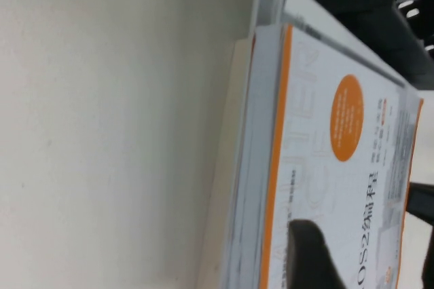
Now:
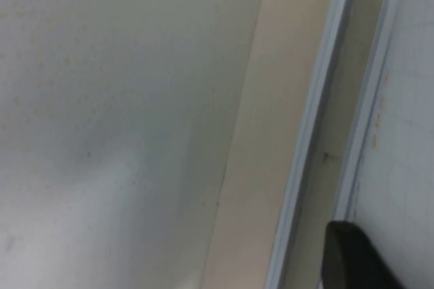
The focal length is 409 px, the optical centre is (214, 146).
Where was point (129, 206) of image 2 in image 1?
[121, 163]
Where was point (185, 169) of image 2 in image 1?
[168, 158]
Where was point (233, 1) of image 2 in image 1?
[201, 61]
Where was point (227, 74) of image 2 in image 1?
[202, 105]
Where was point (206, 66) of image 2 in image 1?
[180, 96]
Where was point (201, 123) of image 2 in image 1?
[180, 131]
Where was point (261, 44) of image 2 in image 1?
[230, 90]
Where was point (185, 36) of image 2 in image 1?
[160, 75]
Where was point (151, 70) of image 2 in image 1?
[134, 88]
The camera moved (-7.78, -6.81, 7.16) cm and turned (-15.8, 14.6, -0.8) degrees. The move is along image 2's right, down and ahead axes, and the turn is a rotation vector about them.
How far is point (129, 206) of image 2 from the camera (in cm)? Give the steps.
Match in image 1: (121, 163)
Lens distortion: small
With the camera's turn undone = (121, 163) rotated by (15.8, -14.6, 0.8) degrees = (-3, 41)
Disparity in y = 41 - 206 = -165 px
Pixels from centre = 41 - 146 = -105 px
Depth = (focal length * move down - pixels from centre * move ahead) / disparity = (409 * (-6.81) - (-105) * 7.16) / (-165) = (-2785.29 - (-751.8)) / (-165) = -2033.49 / (-165) = 12.3 cm
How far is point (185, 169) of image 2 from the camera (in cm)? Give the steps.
Match in image 1: (168, 158)
Lens distortion: small
With the camera's turn undone = (168, 158) rotated by (15.8, -14.6, 0.8) degrees = (53, 38)
Disparity in x = 53 - 185 = -132 px
Pixels from centre = 53 - 214 = -161 px
Depth = (focal length * move right - pixels from centre * move ahead) / disparity = (409 * (-7.78) - (-161) * 7.16) / (-132) = (-3182.02 - (-1152.76)) / (-132) = -2029.26 / (-132) = 15.4 cm
